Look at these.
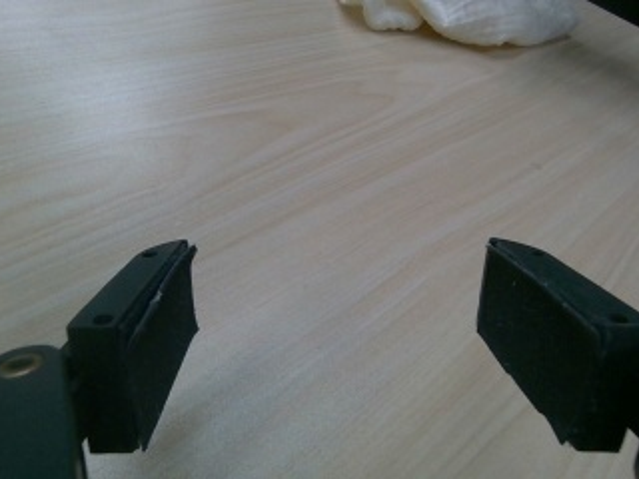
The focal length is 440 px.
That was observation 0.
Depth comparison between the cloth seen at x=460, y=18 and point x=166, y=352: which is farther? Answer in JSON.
{"value": "cloth seen at x=460, y=18"}
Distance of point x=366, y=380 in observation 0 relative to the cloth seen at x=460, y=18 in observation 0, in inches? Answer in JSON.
{"value_in": 11.4}
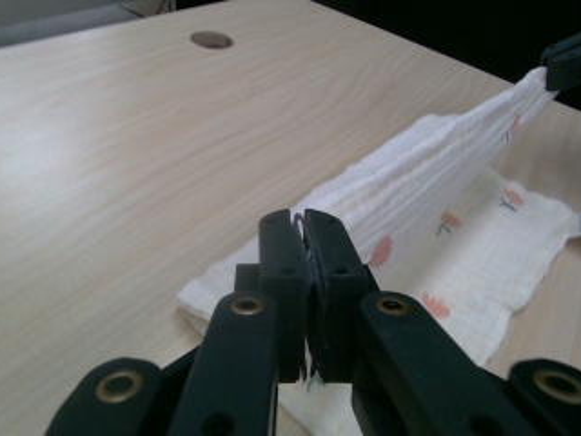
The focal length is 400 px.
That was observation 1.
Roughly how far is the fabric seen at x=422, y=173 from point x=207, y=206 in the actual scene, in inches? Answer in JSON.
{"value_in": 5.2}
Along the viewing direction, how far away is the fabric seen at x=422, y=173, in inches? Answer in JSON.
{"value_in": 7.6}
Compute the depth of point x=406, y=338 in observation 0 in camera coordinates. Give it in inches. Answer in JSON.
{"value_in": 6.4}
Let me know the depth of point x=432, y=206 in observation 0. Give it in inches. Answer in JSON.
{"value_in": 8.4}
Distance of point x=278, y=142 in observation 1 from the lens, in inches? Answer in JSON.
{"value_in": 12.6}
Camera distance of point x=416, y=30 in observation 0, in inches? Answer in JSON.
{"value_in": 13.6}
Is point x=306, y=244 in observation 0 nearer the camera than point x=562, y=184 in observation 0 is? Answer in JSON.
{"value": true}
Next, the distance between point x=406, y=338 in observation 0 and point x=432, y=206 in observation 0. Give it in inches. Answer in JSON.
{"value_in": 3.0}
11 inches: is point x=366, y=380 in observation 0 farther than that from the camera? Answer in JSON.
{"value": false}
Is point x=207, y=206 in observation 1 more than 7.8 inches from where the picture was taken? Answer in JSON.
{"value": true}
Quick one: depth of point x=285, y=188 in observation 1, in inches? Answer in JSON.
{"value_in": 11.1}
